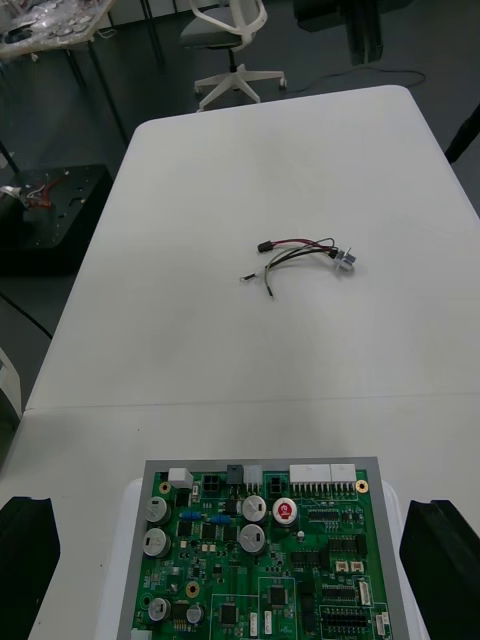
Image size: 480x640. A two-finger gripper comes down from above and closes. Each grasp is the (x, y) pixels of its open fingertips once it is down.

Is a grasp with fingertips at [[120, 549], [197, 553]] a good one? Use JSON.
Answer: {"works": true}

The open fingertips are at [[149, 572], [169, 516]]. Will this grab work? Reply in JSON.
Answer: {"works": false, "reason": "blocked"}

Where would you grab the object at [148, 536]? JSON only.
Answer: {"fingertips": [[139, 548], [180, 540]]}

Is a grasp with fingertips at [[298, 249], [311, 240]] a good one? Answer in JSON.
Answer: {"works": false, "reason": "off_balance"}

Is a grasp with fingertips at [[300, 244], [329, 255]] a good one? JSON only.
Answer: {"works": false, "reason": "too_narrow"}

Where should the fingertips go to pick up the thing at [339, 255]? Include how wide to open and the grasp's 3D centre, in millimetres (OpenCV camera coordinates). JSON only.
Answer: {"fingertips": [[322, 266], [342, 249]], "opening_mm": 52, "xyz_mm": [163, -105, 652]}

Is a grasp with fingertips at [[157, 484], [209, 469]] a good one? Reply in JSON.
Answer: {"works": true}

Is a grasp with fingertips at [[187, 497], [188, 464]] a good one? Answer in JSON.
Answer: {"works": true}

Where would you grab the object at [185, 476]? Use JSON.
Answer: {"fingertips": [[163, 492], [203, 470]]}

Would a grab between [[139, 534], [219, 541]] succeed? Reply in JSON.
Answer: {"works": false, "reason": "slips"}

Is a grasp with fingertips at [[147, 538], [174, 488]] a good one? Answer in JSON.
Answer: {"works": false, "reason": "blocked"}

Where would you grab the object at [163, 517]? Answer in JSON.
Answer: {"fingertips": [[123, 510], [200, 515]]}

